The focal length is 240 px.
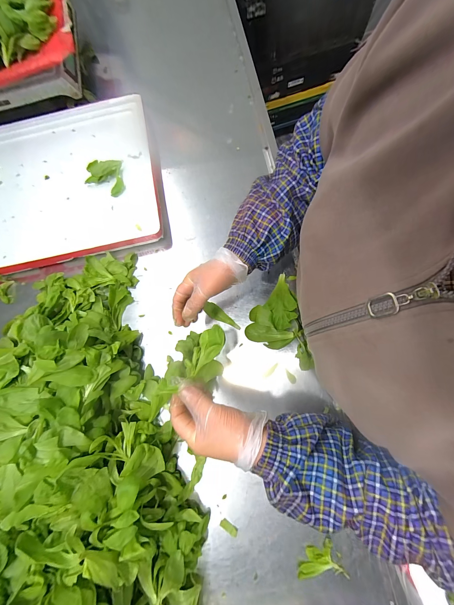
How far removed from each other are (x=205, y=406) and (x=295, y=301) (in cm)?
26.7

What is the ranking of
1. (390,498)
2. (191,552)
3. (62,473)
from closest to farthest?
(390,498) < (62,473) < (191,552)

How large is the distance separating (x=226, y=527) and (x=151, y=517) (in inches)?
4.99

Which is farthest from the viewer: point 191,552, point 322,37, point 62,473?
point 322,37

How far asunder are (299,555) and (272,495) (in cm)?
25.9

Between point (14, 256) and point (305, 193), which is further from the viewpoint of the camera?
point (14, 256)

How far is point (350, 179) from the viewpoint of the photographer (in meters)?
0.20

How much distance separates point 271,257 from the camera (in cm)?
34.9

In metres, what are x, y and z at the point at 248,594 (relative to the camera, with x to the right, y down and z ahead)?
(0.035, 0.469, 0.389)

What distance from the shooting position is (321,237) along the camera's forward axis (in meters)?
0.24

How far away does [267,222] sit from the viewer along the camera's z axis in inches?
13.19

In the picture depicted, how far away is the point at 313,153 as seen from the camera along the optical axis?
31.6cm

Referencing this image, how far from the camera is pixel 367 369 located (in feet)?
0.67

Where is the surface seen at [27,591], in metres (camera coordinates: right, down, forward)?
(-0.265, 0.383, 0.320)

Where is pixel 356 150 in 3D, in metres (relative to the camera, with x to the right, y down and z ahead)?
(0.109, -0.129, 0.204)

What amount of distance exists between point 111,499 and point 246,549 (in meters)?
0.24

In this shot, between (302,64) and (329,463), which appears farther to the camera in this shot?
(302,64)

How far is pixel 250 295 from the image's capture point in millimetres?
493

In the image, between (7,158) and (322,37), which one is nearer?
(7,158)

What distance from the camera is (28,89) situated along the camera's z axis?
56.0 centimetres

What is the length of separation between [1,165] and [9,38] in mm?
256

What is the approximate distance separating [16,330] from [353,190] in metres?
0.58

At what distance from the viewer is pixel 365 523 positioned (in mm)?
248
